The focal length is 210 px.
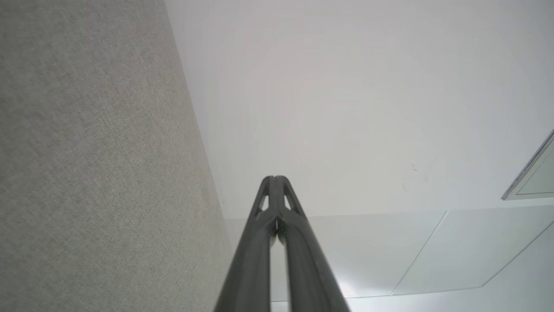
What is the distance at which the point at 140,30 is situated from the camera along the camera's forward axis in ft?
0.770

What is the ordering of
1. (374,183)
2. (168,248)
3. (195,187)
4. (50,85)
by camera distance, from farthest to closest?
(374,183)
(195,187)
(168,248)
(50,85)

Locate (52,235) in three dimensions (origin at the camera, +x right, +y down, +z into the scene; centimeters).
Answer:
(-14.7, 5.8, 13.2)

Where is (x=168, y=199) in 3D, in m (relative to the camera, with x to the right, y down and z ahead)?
(-0.138, 0.065, 0.274)

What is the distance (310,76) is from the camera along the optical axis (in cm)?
50.6

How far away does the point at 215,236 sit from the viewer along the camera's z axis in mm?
469

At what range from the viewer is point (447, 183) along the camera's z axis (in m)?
0.651

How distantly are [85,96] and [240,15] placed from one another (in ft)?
1.266

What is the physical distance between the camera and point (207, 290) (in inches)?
15.85

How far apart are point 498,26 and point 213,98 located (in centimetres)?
67.3

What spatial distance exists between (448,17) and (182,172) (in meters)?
0.600

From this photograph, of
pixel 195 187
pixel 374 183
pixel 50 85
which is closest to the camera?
pixel 50 85

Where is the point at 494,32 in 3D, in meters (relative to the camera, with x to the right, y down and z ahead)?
(0.482, -0.255, 0.438)

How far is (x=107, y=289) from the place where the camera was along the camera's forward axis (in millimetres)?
174

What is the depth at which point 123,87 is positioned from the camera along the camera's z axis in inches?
7.99

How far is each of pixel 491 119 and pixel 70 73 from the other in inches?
32.07

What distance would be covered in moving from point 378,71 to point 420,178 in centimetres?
37.9

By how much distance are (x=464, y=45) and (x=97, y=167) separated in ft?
2.201

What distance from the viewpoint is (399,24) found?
0.436 meters

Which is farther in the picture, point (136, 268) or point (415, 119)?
point (415, 119)

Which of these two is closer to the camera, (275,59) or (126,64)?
(126,64)

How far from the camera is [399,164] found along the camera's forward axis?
24.63 inches

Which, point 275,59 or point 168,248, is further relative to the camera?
point 275,59
